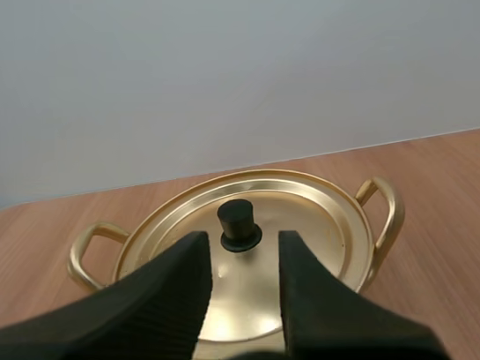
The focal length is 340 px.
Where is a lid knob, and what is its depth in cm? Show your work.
Position in the image: (242, 234)
Opposite edges: (229, 201), (245, 250)
Apparent span = sqrt((245 - 229)**2 + (250 - 201)**2) = 52 px
Real span ~ 3.2 cm
Depth = focal length * real span / apparent span = 340 * 3.2 / 52 = 20.9 cm
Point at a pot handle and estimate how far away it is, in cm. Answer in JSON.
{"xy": [107, 229], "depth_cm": 23.8}
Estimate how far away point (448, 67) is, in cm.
41.2
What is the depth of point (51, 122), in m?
0.394
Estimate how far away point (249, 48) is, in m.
0.375
